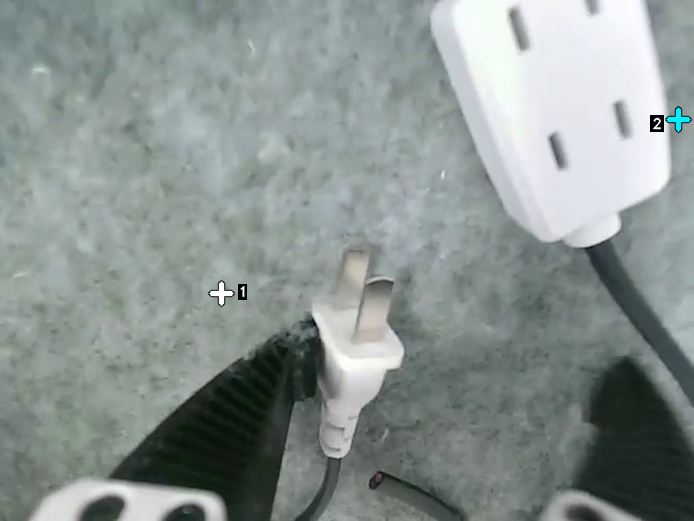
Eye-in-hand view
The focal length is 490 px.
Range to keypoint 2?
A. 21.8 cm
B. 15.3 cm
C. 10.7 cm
C
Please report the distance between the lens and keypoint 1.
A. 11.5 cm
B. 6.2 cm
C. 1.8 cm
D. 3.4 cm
A
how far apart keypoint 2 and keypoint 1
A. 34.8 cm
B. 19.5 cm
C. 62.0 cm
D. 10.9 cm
D
